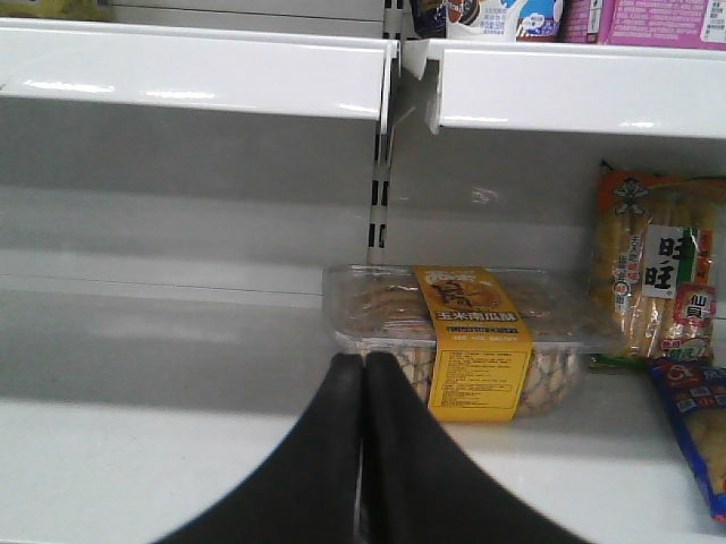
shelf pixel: (136, 453)
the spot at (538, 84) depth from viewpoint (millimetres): 204
